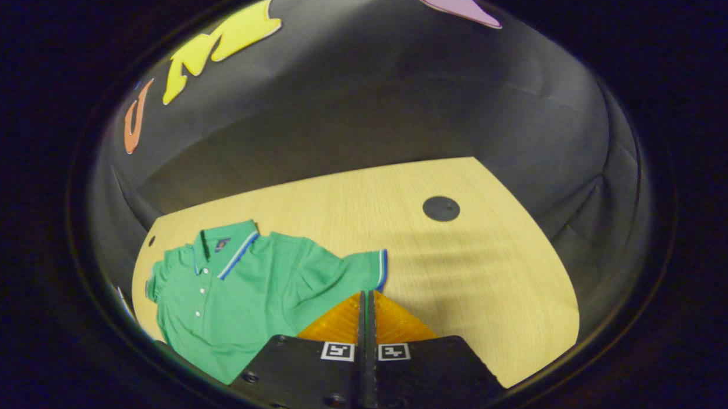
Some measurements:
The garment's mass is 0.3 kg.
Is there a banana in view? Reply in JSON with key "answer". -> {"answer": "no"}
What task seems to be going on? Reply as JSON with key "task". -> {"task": "handling or folding a shirt"}
Which one is farther, camera-wise: the sleeve at <358, 268> or point <343, 104>? -> point <343, 104>
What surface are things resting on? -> Things are resting on a light wood-grain tabletop.
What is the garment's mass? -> The garment's mass is 0.3 kg.
